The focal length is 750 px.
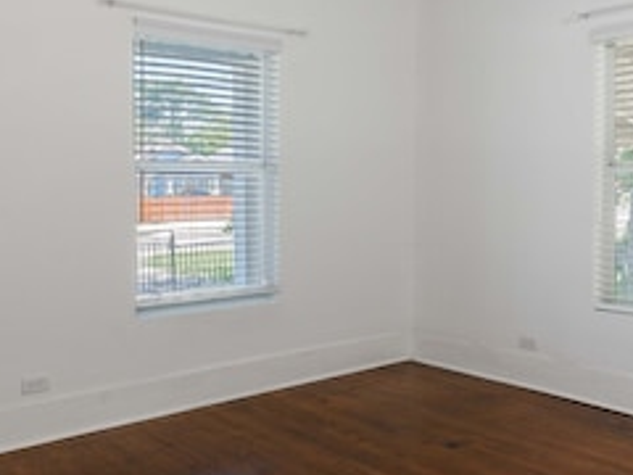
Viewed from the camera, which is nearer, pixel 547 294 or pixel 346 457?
pixel 346 457

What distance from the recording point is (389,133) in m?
5.08

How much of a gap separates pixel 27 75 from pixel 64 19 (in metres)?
0.34

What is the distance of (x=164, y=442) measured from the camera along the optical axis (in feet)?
12.0

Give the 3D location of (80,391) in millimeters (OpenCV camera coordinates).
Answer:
(-1166, 743, 3782)

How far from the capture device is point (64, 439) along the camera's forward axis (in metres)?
3.69

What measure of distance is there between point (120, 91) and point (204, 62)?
60 cm

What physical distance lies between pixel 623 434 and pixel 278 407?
1767 mm

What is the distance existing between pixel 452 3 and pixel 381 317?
2.17 meters

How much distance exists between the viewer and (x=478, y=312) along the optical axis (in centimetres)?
486

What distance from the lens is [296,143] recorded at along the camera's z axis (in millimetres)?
4578

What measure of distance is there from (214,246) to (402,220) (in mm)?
1474

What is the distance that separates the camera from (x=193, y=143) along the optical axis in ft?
13.7

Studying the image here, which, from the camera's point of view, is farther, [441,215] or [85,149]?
[441,215]

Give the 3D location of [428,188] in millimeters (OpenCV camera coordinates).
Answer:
(772, -357, 5145)

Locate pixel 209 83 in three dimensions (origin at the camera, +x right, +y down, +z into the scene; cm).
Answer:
(-61, -90, 422)

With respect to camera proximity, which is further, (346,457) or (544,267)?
(544,267)

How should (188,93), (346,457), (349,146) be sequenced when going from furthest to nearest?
(349,146) → (188,93) → (346,457)

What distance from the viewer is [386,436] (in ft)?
12.2

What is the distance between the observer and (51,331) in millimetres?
3671

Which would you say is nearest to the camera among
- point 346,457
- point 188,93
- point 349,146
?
point 346,457

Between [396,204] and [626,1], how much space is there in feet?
6.40

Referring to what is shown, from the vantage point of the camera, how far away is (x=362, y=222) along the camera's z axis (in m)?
4.97
